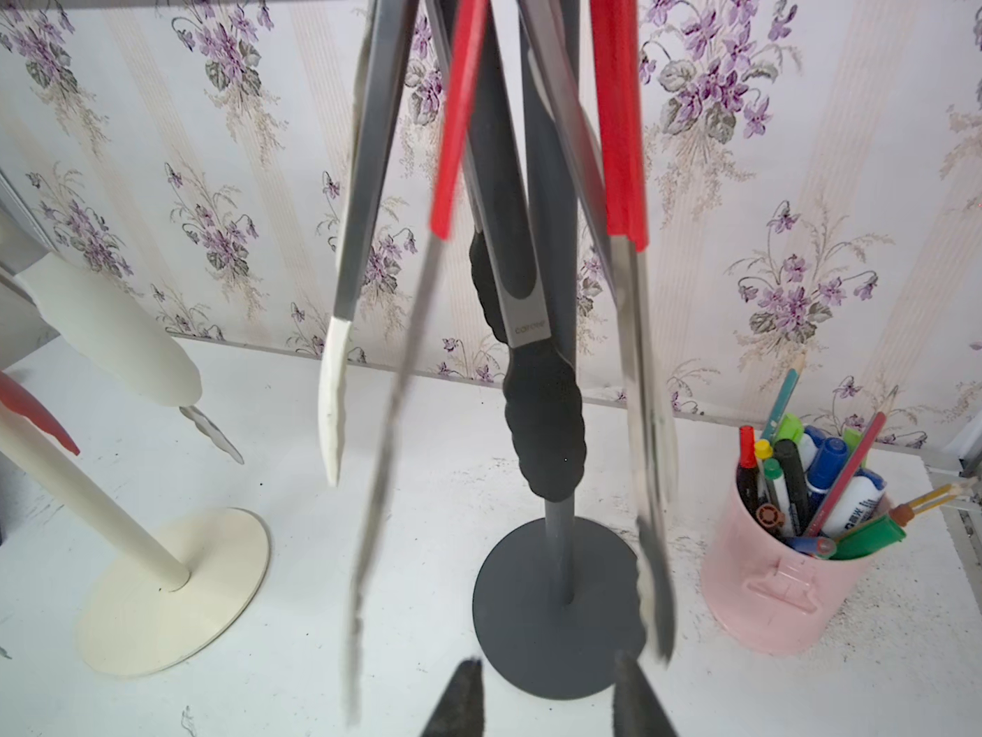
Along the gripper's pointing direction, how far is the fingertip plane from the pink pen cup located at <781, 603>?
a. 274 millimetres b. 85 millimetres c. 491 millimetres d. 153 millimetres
d. 153 millimetres
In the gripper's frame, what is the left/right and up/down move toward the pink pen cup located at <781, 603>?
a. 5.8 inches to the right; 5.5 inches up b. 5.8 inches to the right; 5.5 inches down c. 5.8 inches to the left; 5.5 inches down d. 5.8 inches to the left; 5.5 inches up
b. 5.8 inches to the right; 5.5 inches down
